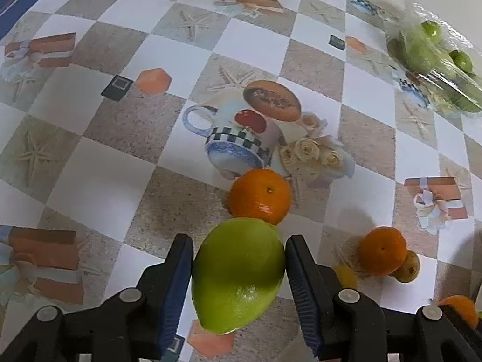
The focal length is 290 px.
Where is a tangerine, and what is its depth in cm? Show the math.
Position in the image: (260, 194)
Edges: (230, 188), (290, 201)
Size in the image = √((290 - 230)² + (201 - 188)²) = 61 px
Physical size ≈ 3.9 cm
Distance = focal length · physical size / size in the image = 290 · 3.9 / 61 = 18.5 cm
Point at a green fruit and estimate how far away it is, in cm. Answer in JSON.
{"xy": [239, 261], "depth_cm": 10.6}
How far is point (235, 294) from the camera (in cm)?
10.4
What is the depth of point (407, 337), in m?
0.062
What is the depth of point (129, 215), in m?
0.185
